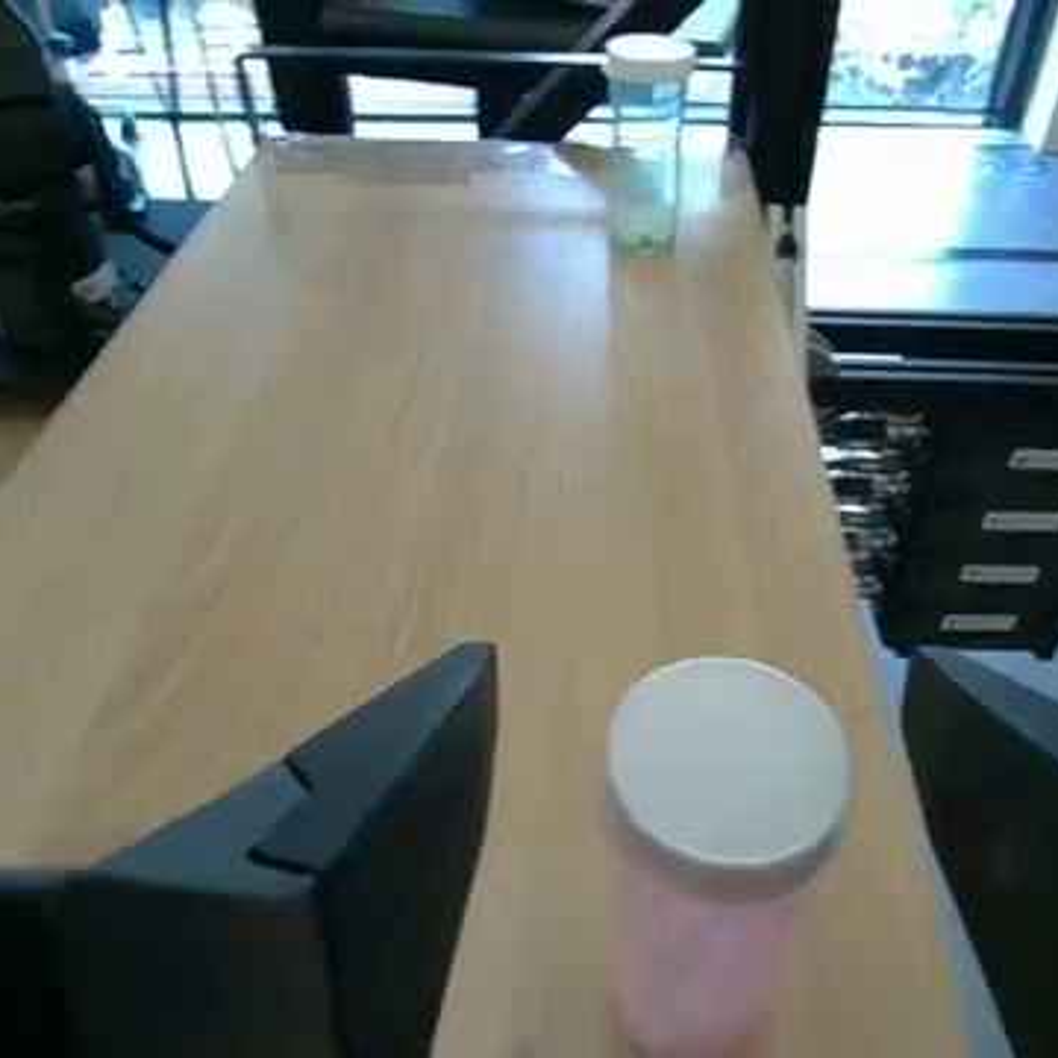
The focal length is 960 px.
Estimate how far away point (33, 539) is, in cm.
21.0
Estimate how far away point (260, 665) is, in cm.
18.7
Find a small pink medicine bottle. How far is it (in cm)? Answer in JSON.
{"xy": [727, 765], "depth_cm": 10.2}
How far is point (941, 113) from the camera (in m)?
3.19
